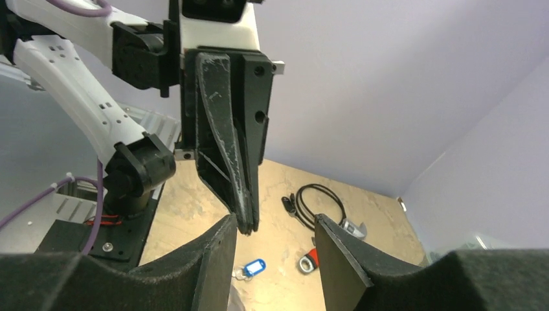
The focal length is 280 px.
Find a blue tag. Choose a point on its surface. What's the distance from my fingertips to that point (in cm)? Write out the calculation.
Where the fingertips would meet: at (276, 209), depth ≈ 14.8 cm
Blue tag: at (256, 265), depth ≈ 51.1 cm
Forward = object depth − fingertip depth = 51.1 − 14.8 = 36.3 cm
Right of the fingertips ≈ -4.0 cm
Down from the fingertips ≈ 16.8 cm
Total distance = √(forward² + right² + down²) = √(36.3² + (-4.0)² + 16.8²) = 40.2 cm
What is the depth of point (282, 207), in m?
0.662
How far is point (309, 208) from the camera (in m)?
0.703
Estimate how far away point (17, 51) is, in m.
0.357
